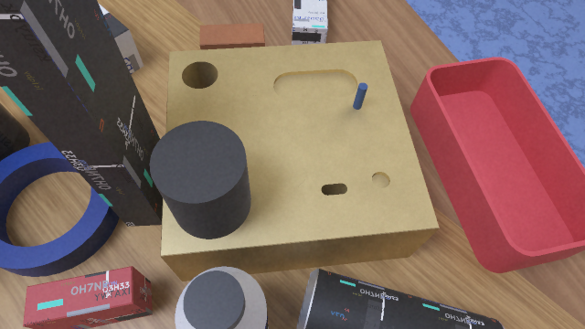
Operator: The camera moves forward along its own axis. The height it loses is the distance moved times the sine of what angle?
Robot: 61 degrees
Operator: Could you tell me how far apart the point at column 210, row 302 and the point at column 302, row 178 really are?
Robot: 11.2 cm
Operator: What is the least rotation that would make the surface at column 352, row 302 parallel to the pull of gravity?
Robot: 80 degrees
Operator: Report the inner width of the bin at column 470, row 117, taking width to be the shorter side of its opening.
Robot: 8.5 cm
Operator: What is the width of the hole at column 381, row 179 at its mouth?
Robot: 1.3 cm
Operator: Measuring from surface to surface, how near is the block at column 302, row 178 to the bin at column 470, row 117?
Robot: 4.0 cm
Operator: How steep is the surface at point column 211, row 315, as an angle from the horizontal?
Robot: 0 degrees
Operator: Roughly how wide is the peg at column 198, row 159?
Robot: 5.2 cm
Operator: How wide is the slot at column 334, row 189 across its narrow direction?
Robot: 0.8 cm
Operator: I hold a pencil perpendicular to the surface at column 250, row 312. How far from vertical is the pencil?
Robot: 59 degrees
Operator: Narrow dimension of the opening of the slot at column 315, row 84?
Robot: 3.0 cm
